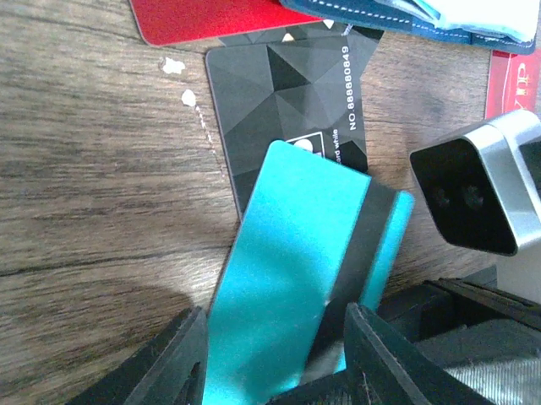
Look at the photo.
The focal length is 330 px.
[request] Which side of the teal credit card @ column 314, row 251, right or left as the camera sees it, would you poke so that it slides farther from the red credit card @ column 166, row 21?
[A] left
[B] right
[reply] A
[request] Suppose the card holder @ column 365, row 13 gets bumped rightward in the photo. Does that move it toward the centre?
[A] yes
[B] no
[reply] B
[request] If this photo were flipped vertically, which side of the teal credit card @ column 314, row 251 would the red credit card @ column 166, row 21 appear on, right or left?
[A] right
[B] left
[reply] B
